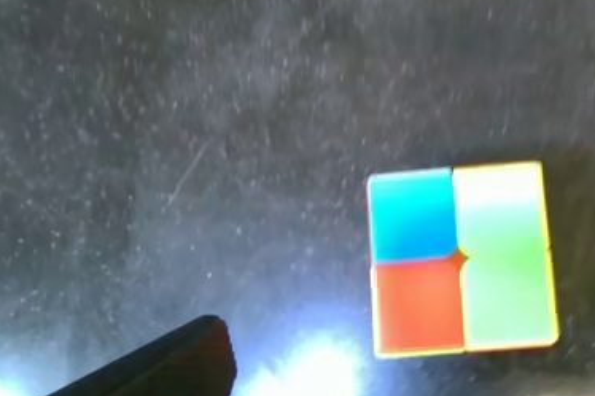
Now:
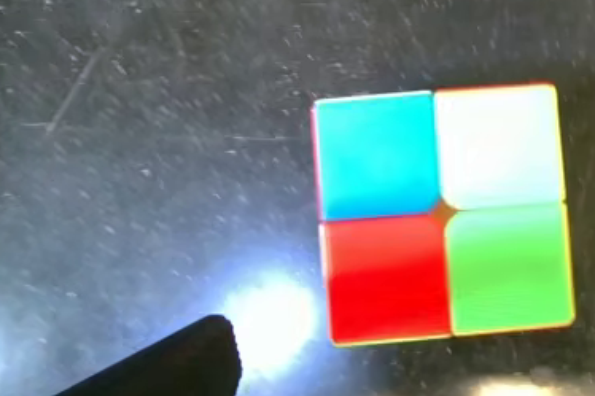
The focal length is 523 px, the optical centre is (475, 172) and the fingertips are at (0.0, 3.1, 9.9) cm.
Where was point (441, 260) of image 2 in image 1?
[457, 293]
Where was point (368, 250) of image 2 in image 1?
[405, 286]
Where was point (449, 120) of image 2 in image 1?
[463, 190]
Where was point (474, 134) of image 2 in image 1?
[481, 200]
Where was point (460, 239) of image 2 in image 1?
[471, 277]
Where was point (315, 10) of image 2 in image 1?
[368, 105]
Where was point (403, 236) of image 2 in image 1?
[430, 275]
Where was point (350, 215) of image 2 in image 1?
[394, 259]
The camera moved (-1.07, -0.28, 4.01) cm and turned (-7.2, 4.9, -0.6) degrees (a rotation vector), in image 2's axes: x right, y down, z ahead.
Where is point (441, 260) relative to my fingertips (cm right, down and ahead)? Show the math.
In image 1: (457, 293)
Lens distortion: small
With the camera's turn undone = (457, 293) rotated by (7.2, -4.9, 0.6) degrees = (412, 225)
Shift in y = 225 - 260 = -35 px
Pixels from centre = 225 - 172 = 53 px
Depth = (focal length · move down - pixels from centre · move ahead) / shift = (523 · (-0.28) - 53 · 4.01) / (-35) = (-146.44 - 212.53) / (-35) = -358.97 / (-35) = 10.3 cm
Right of the camera = (x - centre x) · depth / focal length = (441 - 475) · 10.3 / 523 = -0.7 cm
Down from the camera = (y - centre y) · depth / focal length = (260 - 172) · 10.3 / 523 = 1.7 cm
Offset = (right, down, depth) - fingertips = (-0.7, 1.7, 10.3) - (0.0, 3.1, 9.9) = (-0.7, -1.4, 0.4) cm
Between the fingers? maybe
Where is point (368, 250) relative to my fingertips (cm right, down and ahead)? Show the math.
In image 1: (405, 286)
Lens distortion: small
With the camera's turn undone = (405, 286) rotated by (7.2, -4.9, 0.6) degrees = (360, 219)
Shift in y = 219 - 250 = -31 px
Pixels from centre = 219 - 172 = 47 px
Depth = (focal length · move down - pixels from centre · move ahead) / shift = (523 · (-0.28) - 47 · 4.01) / (-31) = (-146.44 - 188.47) / (-31) = -334.91 / (-31) = 10.8 cm
Right of the camera = (x - centre x) · depth / focal length = (368 - 475) · 10.8 / 523 = -2.2 cm
Down from the camera = (y - centre y) · depth / focal length = (250 - 172) · 10.8 / 523 = 1.6 cm
Offset = (right, down, depth) - fingertips = (-2.2, 1.6, 10.8) - (0.0, 3.1, 9.9) = (-2.2, -1.5, 0.9) cm
Between the fingers? maybe
